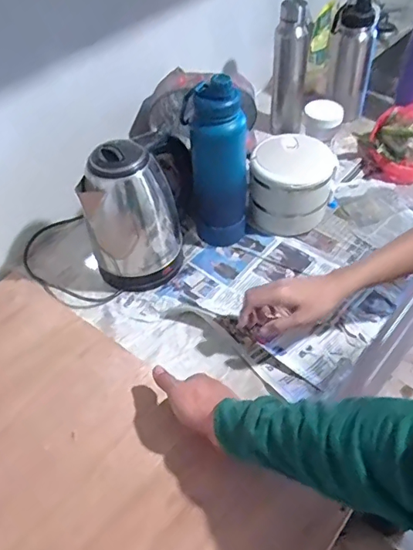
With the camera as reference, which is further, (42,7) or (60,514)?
(42,7)

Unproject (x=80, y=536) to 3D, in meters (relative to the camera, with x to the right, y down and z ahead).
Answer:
(-0.141, 0.293, 0.536)

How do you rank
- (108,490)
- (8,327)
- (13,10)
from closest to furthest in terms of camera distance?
(108,490) < (8,327) < (13,10)

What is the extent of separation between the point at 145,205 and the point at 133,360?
0.809 feet

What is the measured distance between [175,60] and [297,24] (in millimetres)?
294

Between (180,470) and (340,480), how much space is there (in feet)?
0.75

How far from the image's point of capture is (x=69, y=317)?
79.1 cm

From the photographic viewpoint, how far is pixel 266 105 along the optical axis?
123.4 centimetres

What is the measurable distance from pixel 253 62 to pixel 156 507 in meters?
1.04

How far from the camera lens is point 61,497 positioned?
1.861ft

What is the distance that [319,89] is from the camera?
1356 millimetres

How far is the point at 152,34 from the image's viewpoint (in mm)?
1099

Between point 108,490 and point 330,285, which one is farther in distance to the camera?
point 330,285

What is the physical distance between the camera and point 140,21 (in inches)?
42.54

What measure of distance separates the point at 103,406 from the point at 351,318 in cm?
40.4

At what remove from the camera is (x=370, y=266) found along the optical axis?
651 millimetres

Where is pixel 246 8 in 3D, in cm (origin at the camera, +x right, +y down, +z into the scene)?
(9.4, -62.2, 115.0)

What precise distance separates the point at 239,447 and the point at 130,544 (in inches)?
6.40

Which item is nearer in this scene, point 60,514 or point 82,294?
point 60,514

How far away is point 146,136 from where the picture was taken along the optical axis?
746mm

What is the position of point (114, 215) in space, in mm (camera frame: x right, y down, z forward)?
(-144, -93, 765)

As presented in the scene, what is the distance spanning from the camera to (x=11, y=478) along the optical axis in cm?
58.0

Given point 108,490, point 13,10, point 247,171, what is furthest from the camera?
point 13,10
